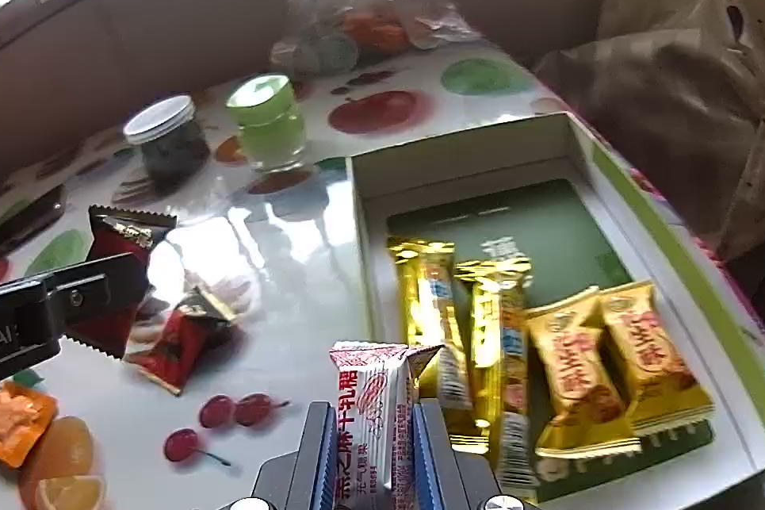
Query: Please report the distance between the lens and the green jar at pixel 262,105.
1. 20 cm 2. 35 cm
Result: 2
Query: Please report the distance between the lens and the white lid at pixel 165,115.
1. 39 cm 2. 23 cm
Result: 1
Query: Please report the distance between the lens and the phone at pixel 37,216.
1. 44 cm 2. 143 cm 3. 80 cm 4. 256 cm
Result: 1
